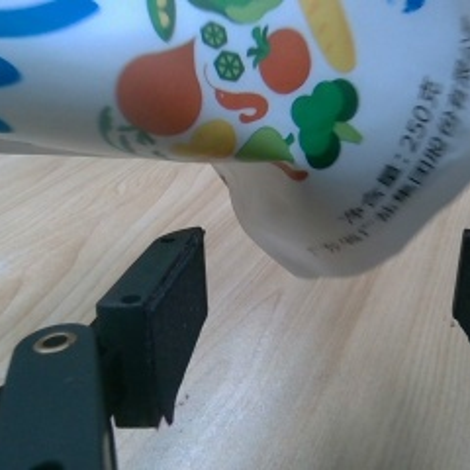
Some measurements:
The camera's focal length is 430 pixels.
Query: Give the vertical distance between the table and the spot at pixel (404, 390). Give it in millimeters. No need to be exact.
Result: Relative to the table, the height of the spot at pixel (404, 390) is 0 millimeters.
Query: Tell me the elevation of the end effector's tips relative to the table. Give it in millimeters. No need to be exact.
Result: To bring its tips level with the table, the hand must descend 75 millimeters.
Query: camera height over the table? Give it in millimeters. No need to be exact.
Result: The lens's height over the table is 145 millimeters.
